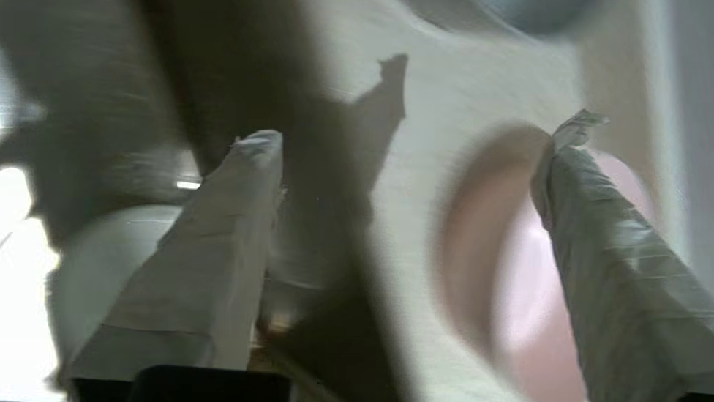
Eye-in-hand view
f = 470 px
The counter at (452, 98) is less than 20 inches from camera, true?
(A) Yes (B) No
A
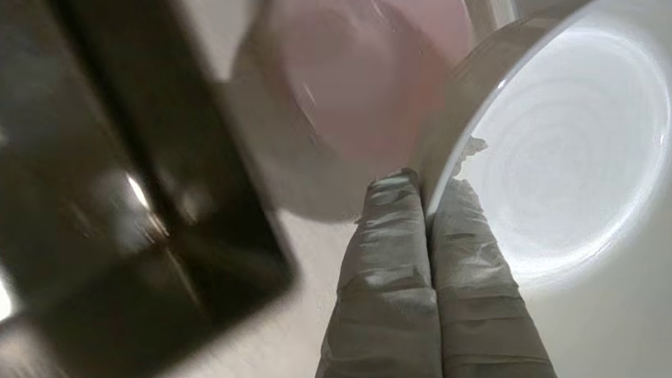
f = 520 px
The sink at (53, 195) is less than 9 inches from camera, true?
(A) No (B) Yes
A
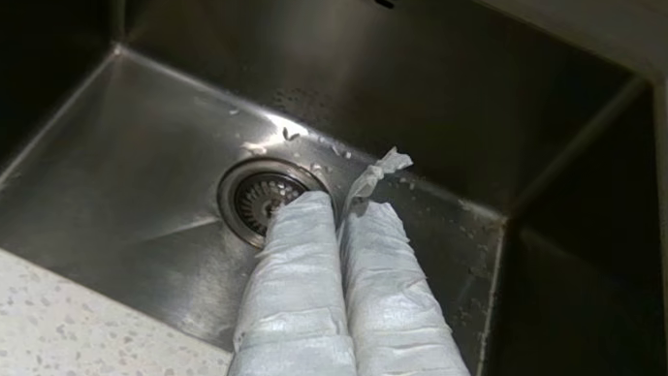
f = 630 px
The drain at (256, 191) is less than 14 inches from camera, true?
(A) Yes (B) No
B
